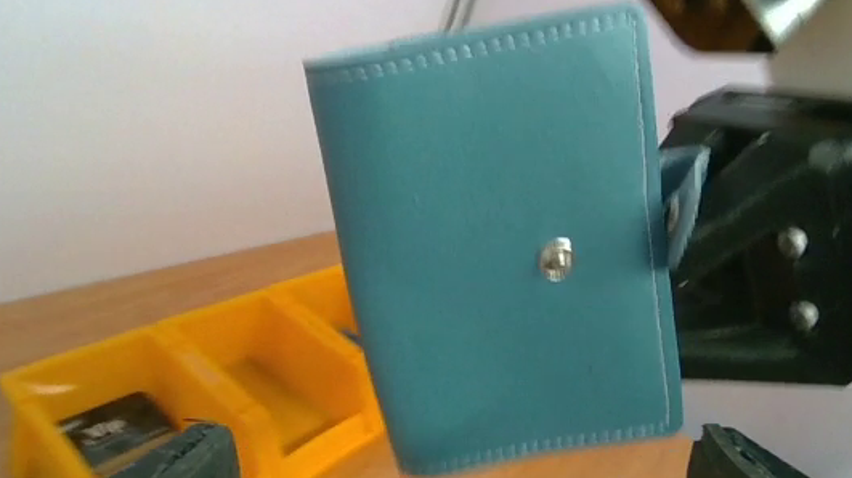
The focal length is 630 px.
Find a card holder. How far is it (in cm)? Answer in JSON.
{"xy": [490, 154], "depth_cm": 12.9}
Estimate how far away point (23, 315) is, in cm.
59.2
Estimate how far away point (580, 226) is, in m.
0.135
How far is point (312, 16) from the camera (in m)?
0.718
